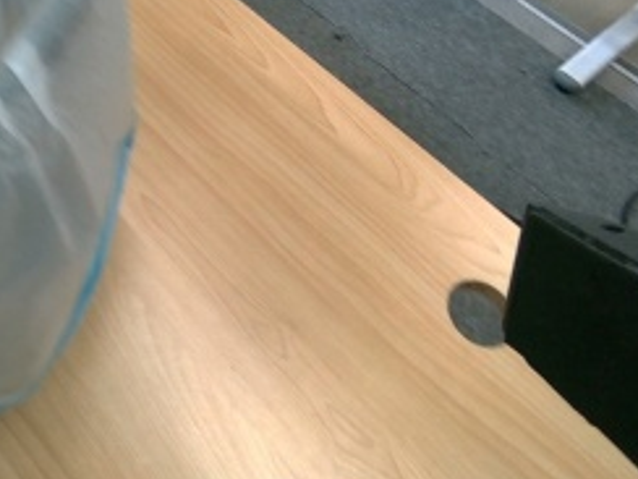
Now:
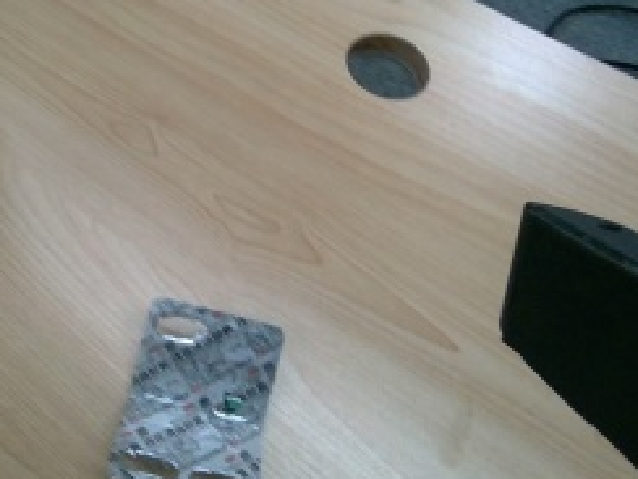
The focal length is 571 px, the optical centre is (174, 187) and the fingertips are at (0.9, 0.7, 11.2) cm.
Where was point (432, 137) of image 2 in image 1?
[509, 388]
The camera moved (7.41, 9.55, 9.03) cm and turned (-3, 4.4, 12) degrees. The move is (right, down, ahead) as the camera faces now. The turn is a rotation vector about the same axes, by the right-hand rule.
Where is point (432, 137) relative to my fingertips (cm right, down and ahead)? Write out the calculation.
In image 1: (509, 388)
Lens distortion: small
Without the rotation = (509, 388) rotated by (3, -4.4, -12) degrees = (478, 282)
Disparity in y = 282 - 137 = 145 px
Pixels from centre = 282 - 187 = 95 px
Depth = (focal length · move down - pixels from centre · move ahead) / disparity = (571 · 9.55 - 95 · 9.03) / 145 = (5453.05 - 857.85) / 145 = 4595.2 / 145 = 31.7 cm
Right of the camera ≈ 14.5 cm
Down from the camera ≈ -2.8 cm
From the fingertips = (right, down, depth) - fingertips = (14.5, -2.8, 31.7) - (0.9, 0.7, 11.2) = (13.6, -3.5, 20.5) cm
Between the fingers? no
